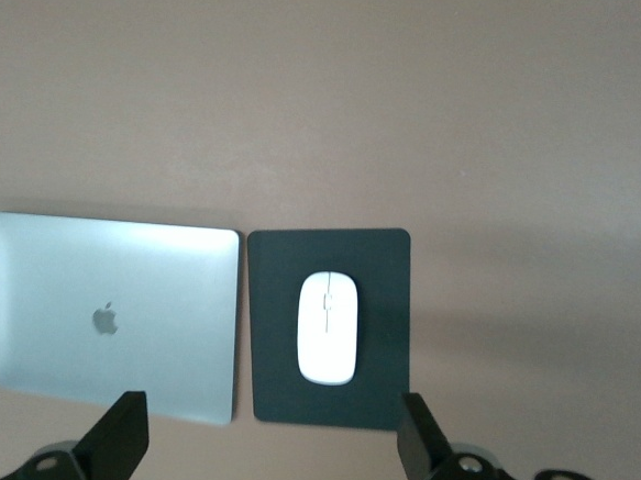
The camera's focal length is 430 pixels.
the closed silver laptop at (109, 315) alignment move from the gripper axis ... left 20.1 cm and down 3.3 cm
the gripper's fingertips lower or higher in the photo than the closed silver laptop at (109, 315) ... lower
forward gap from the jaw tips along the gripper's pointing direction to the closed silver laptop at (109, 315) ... 30.5 cm
